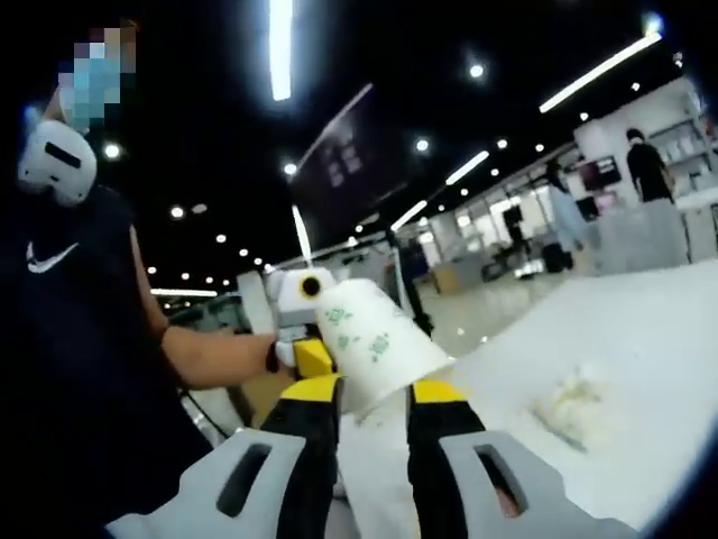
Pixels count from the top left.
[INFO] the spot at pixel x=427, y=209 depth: 576.7 cm.
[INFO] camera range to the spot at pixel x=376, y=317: 12.9 cm.
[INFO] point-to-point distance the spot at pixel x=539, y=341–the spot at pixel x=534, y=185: 555.5 cm.
